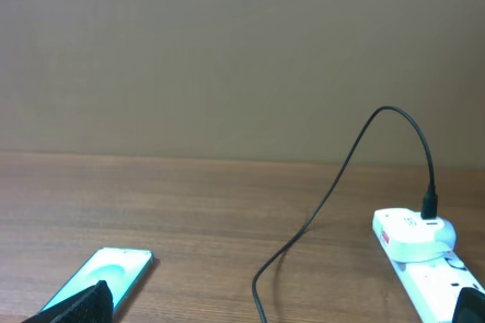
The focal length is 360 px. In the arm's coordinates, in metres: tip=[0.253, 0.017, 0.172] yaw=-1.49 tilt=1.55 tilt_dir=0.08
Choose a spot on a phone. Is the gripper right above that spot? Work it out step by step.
Phone: at (117, 265)
Where the gripper would land: below the image
Error right in the image ~ -0.175 m
Error up in the image ~ 0.222 m
Image right, in the arm's axes = (cos(yaw), sin(yaw)) = (cos(-1.49), sin(-1.49)) = (0.081, -0.997)
Image up, in the arm's axes = (-sin(yaw), cos(yaw)) = (0.997, 0.081)
Move = error right * image right + error up * image up = -0.175 * (0.081, -0.997) + 0.222 * (0.997, 0.081) = (0.207, 0.192) m
New position = tip + move = (0.253, 0.017) + (0.207, 0.192) = (0.460, 0.209) m
Length of the move = sqrt(0.207**2 + 0.192**2) = 0.282 m
Lined up (within 0.02 m)? 0.282 >= 0.02, so no
